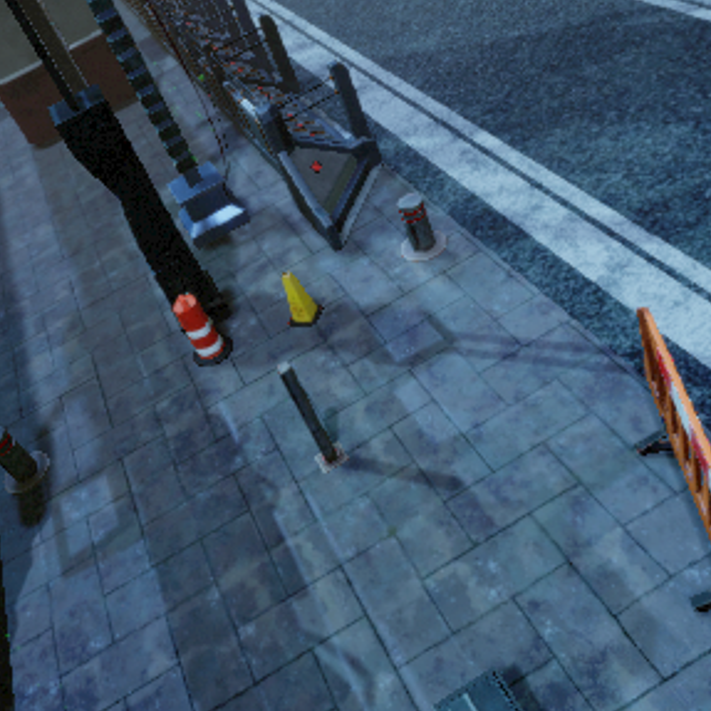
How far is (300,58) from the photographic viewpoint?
1155cm

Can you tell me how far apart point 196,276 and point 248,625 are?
10.8 ft

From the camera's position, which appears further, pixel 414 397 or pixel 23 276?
pixel 23 276

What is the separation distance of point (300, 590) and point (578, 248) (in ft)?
12.2

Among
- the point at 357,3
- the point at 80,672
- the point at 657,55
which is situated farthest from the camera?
the point at 357,3

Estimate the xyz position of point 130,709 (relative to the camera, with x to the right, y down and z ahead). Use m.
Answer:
(-1.50, 2.30, 5.34)

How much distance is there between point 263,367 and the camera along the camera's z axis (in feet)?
23.6

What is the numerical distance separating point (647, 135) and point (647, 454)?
3.75m

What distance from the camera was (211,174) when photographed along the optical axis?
8704mm

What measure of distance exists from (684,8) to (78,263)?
25.6 feet

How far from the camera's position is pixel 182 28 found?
10502mm

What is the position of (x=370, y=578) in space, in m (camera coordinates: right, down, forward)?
(0.08, 1.46, 5.47)

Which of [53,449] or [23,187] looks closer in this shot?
[53,449]

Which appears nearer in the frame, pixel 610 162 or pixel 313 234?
pixel 610 162

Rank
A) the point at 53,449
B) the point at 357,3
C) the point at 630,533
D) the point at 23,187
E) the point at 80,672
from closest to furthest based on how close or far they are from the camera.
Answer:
the point at 630,533
the point at 80,672
the point at 53,449
the point at 23,187
the point at 357,3

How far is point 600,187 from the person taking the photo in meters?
7.47

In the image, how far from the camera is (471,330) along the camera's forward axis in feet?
22.1

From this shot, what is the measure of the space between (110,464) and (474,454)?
3.19m

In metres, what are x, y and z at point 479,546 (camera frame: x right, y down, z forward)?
(0.79, 1.22, 5.40)

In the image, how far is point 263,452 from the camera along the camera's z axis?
21.3ft

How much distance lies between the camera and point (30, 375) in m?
8.18

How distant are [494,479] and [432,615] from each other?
1.05 m

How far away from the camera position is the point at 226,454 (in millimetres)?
6604
